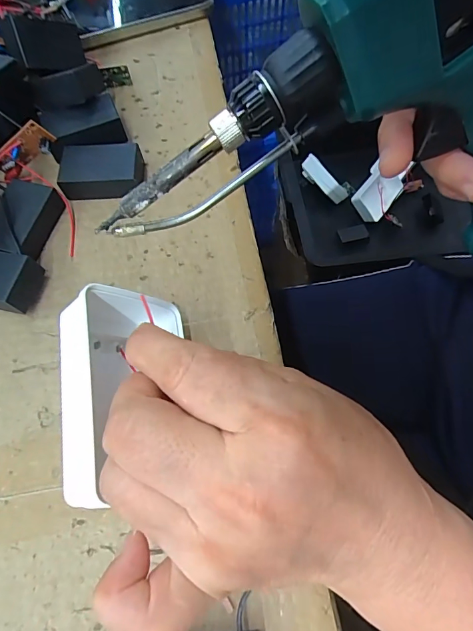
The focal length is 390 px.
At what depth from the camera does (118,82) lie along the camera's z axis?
0.929ft

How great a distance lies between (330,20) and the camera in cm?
12.0

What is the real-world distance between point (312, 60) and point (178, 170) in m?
0.057

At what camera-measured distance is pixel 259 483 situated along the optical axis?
0.108m

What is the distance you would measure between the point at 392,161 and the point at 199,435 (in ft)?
0.450

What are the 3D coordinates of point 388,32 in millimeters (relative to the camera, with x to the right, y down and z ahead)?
(48, -90, 126)

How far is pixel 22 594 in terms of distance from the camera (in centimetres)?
17.4

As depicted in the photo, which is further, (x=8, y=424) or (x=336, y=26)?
(x=8, y=424)

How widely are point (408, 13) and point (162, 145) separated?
17.7cm

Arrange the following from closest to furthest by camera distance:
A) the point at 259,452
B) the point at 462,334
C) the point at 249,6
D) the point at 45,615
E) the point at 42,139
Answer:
the point at 259,452 → the point at 45,615 → the point at 42,139 → the point at 462,334 → the point at 249,6

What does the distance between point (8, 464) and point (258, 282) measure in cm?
15.9

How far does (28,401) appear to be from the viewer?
0.676 feet

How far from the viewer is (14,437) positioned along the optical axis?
200 mm

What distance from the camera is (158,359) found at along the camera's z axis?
12.8cm

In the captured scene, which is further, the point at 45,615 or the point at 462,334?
the point at 462,334

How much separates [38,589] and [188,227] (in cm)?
19.5

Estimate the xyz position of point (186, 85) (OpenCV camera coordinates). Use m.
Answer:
(-0.037, -0.167, 0.287)

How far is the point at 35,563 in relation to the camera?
0.179m

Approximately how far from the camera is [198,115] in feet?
0.912

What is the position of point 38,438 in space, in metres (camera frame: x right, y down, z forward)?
(-0.100, 0.062, 0.199)

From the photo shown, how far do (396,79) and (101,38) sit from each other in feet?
0.845

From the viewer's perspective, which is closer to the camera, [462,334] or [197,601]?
[197,601]

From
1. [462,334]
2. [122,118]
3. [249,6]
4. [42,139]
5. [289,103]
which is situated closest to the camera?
[289,103]
